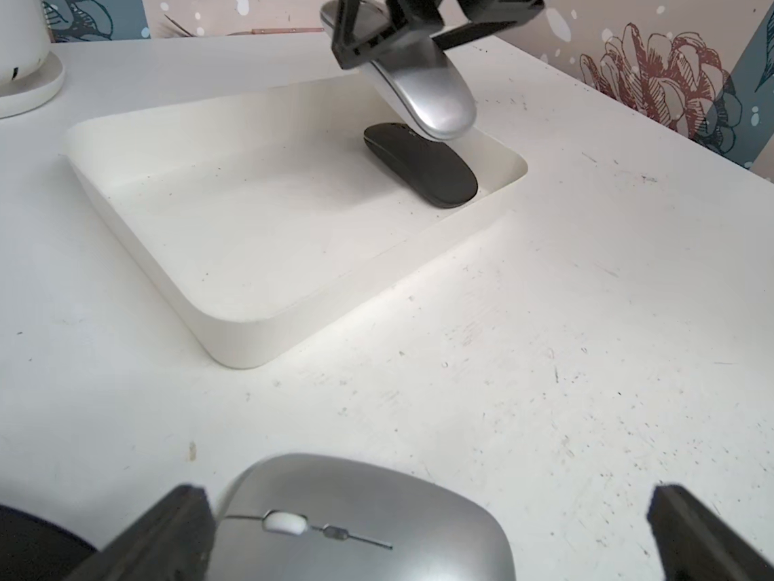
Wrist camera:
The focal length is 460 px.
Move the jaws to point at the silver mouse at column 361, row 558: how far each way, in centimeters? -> 2.5 cm left, 7.2 cm down
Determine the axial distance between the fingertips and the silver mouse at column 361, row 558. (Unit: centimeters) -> 3.2 cm
